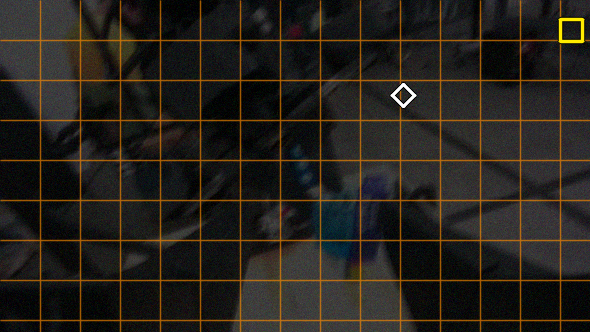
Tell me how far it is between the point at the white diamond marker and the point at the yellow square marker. ~1.49 m
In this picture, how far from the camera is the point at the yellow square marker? ~2.56 m
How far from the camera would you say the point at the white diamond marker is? ~3.50 m
